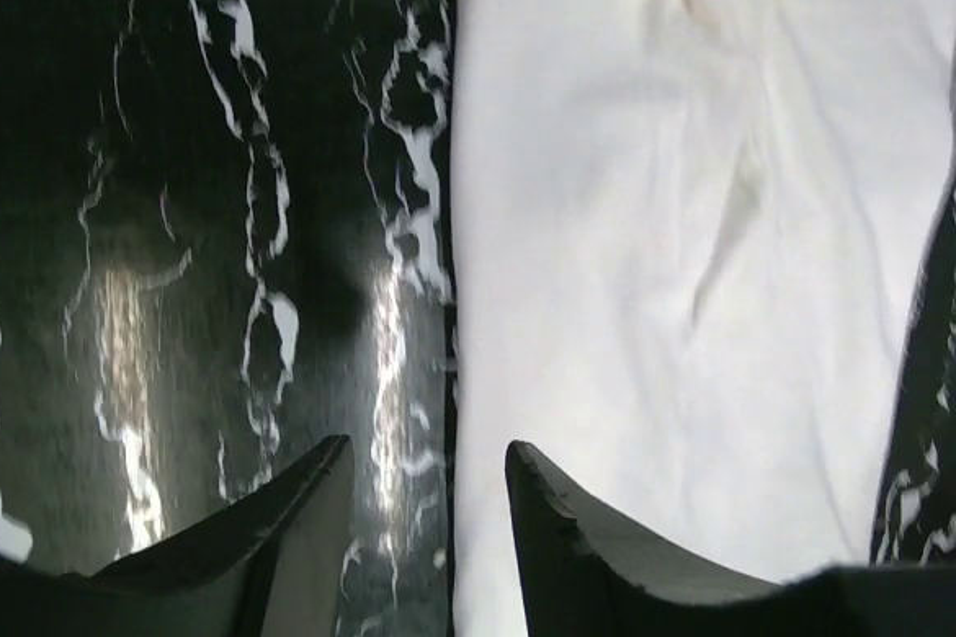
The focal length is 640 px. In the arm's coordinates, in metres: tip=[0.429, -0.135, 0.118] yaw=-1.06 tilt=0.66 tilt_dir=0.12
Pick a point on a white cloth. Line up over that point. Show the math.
White cloth: at (700, 159)
Spot straight below the gripper: (353, 352)
Error right in the image ≈ 0.141 m
Error up in the image ≈ 0.074 m
Image right, in the arm's axes = (cos(yaw), sin(yaw)) = (cos(-1.06), sin(-1.06)) = (0.489, -0.872)
Image up, in the arm's axes = (-sin(yaw), cos(yaw)) = (0.872, 0.489)
Move = error right * image right + error up * image up = 0.141 * (0.489, -0.872) + 0.074 * (0.872, 0.489) = (0.133, -0.087) m
Goal = tip + move = (0.429, -0.135) + (0.133, -0.087) = (0.562, -0.222) m
Length of the move = sqrt(0.133^2 + (-0.087)^2) = 0.159 m
Lined up before the move (within 0.02 m)? 0.159 >= 0.02, so no
